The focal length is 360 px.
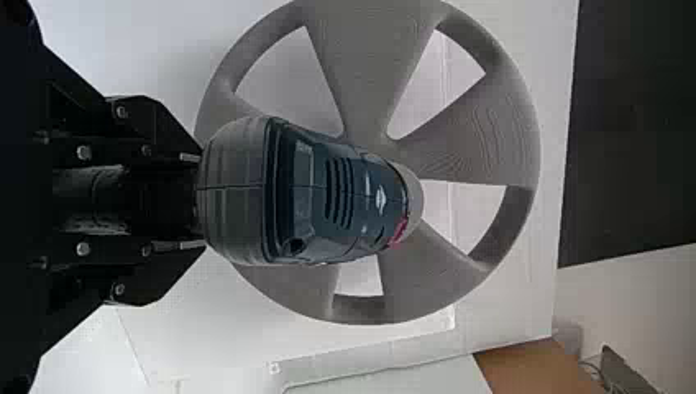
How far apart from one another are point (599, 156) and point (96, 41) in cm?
127.9

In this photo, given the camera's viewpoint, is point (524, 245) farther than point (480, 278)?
Yes

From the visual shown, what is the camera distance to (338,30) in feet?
0.836

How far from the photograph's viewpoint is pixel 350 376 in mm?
1184

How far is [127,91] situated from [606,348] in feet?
5.589

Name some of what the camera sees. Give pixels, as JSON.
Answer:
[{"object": "small pale logo", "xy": [381, 199]}]

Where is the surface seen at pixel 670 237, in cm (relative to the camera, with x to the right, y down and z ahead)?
(115.1, 13.4, 125.0)

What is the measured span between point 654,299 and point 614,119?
2.572 ft

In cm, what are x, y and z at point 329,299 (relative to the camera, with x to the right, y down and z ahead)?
(-1.7, 9.2, 32.6)

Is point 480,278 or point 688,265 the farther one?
point 688,265

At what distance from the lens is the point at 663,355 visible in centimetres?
145.7

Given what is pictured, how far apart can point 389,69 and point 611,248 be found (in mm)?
1343

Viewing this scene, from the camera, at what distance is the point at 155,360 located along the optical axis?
0.422m

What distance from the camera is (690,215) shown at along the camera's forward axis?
1.231m

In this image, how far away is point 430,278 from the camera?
0.312 metres

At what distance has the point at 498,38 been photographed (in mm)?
917

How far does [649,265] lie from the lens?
4.218 ft

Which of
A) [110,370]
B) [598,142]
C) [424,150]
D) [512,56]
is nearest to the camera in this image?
[424,150]
